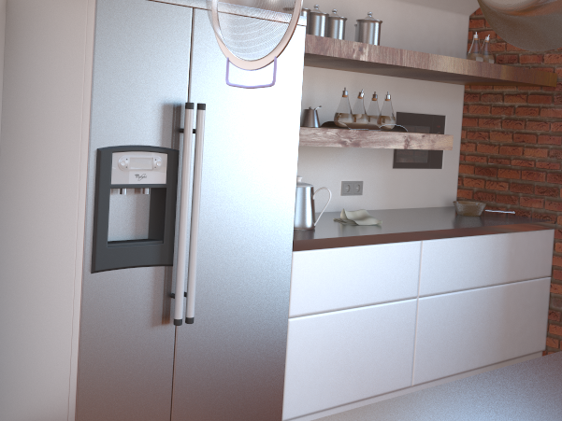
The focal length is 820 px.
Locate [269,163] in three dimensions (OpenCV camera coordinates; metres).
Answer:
(-0.04, -0.18, 3.22)

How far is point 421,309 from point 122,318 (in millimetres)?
1608

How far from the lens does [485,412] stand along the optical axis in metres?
1.36

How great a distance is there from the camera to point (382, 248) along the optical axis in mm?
3713

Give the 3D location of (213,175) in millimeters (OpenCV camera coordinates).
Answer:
(-247, -132, 3055)

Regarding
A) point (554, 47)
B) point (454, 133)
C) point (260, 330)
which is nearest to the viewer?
point (554, 47)

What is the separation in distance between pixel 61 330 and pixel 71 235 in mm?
338

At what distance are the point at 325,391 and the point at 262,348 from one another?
0.45 metres

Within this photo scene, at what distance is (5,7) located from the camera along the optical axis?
3213 millimetres

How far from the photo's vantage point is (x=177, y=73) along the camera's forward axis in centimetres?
290

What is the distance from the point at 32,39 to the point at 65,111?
39 cm

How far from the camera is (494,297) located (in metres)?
4.32

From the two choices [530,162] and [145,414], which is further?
[530,162]

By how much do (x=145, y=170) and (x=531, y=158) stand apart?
107 inches

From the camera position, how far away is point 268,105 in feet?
10.4

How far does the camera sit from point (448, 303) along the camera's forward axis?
4.07 metres

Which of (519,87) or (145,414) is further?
(519,87)

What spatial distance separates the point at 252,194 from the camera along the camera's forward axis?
10.5 ft

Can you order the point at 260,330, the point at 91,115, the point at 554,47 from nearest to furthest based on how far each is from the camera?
1. the point at 554,47
2. the point at 91,115
3. the point at 260,330

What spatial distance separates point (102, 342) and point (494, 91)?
10.0 ft

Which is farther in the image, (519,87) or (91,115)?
(519,87)

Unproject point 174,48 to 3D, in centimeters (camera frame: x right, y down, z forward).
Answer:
(-37, -57, 288)

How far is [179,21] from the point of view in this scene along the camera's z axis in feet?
9.43
